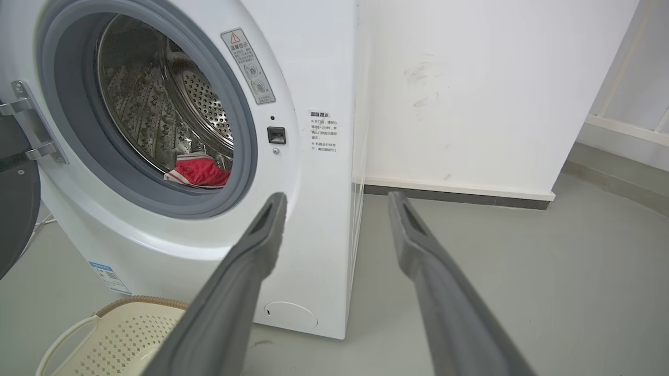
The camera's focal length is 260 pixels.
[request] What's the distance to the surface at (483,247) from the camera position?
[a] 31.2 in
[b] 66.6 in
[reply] a
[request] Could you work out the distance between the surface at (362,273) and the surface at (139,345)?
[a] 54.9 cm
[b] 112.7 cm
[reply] a
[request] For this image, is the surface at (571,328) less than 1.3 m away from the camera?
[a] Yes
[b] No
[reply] a
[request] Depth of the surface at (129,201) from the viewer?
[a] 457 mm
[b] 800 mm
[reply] a
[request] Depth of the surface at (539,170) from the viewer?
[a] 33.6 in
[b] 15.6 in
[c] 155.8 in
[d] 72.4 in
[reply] a
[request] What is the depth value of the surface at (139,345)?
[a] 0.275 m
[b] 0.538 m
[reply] b
